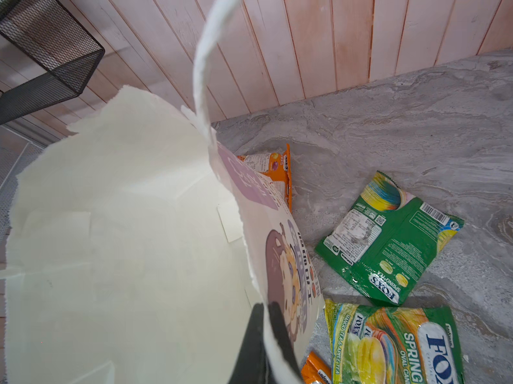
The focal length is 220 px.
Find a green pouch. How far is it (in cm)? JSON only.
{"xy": [391, 234], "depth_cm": 32.5}
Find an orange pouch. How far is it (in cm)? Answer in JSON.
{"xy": [316, 371], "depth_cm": 30.1}
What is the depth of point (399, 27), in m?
0.38
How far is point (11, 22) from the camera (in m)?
0.41
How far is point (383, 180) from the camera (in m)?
0.36
